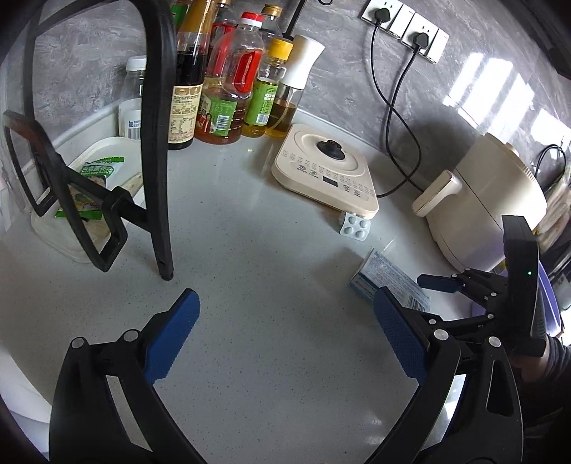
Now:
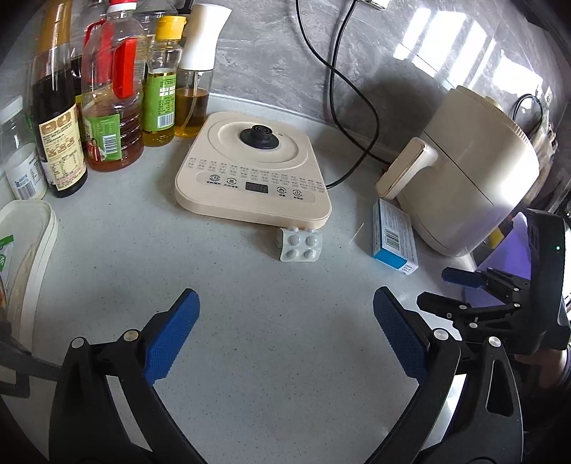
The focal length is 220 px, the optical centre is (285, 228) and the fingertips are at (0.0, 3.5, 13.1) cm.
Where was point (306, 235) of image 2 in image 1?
[360, 219]
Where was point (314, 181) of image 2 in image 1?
[368, 188]
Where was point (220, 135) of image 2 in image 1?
[303, 140]
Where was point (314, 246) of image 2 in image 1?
[364, 228]
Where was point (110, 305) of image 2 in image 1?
[212, 228]
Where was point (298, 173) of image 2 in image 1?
[358, 180]
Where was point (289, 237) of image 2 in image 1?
[349, 217]
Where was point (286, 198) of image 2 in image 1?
[349, 193]
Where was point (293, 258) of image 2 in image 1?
[348, 234]
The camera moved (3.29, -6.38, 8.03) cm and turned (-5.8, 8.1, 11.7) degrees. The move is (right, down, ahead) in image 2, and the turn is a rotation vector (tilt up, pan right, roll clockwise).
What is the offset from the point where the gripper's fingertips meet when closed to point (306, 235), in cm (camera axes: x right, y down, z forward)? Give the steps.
In image 1: (360, 219)
Lens distortion: small
Without the rotation = (360, 219) rotated by (5.8, -8.1, -11.7) degrees = (322, 186)
Disparity in y = 186 − 235 = -49 px
Pixels from centre = 186 − 228 = -42 px
Depth = (focal length × move down − pixels from centre × move ahead) / disparity = (220 × (-6.38) − (-42) × 8.03) / (-49) = (-1403.6 − (-337.26)) / (-49) = -1066.34 / (-49) = 21.8 cm
Right of the camera = (x − centre x) × depth / focal length = (306 − 285) × 21.8 / 220 = 2.1 cm
Down from the camera = (y − centre y) × depth / focal length = (235 − 228) × 21.8 / 220 = 0.7 cm
From the fingertips = (right, down, depth) − fingertips = (2.1, 0.7, 21.8) − (0.0, 3.5, 13.1) = (2.1, -2.8, 8.7) cm
Between the fingers? no
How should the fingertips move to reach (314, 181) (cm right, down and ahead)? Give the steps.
In image 1: (368, 188)
Lens distortion: too large to triangulate
Depth by eye ≈ 26.6 cm
Right of the camera ≈ 3.7 cm
Down from the camera ≈ -5.9 cm
From the fingertips = (right, down, depth) − fingertips = (3.7, -5.9, 26.6) − (0.0, 3.5, 13.1) = (3.7, -9.4, 13.5) cm
Between the fingers? no
